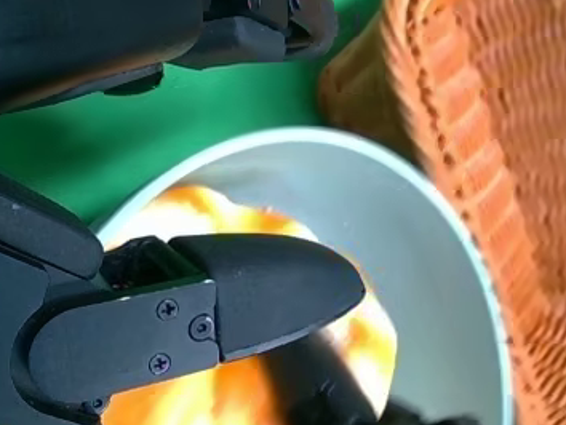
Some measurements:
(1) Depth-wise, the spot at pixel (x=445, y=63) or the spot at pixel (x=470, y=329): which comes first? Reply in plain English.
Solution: The spot at pixel (x=470, y=329) sits closer.
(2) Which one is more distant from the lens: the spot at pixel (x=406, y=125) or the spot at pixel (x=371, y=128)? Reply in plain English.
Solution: My answer is the spot at pixel (x=371, y=128).
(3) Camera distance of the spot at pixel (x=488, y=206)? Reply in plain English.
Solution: Somewhere near 15.6 inches.
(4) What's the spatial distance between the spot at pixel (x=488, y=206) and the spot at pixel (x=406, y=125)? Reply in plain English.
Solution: That's roughly 7.0 inches.
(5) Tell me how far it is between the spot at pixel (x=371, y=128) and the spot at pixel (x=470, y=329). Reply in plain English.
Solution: Straight line: 3.8 inches.
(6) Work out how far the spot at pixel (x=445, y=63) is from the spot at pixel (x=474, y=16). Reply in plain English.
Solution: I'd say 1.3 inches.
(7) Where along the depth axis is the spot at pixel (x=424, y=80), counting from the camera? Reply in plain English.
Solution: I'd estimate 9.3 inches.
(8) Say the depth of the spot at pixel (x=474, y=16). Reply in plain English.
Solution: Around 14.9 inches.
